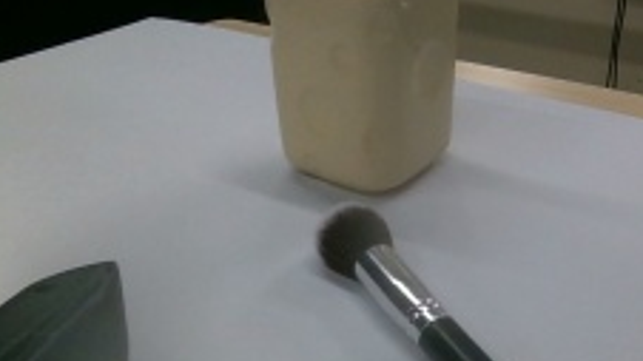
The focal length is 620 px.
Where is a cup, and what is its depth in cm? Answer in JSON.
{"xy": [362, 7], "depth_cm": 28.1}
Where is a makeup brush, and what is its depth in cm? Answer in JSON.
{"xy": [357, 254], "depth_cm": 27.2}
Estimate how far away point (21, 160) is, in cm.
39.5
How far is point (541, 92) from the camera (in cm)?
52.3
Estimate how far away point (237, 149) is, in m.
0.396
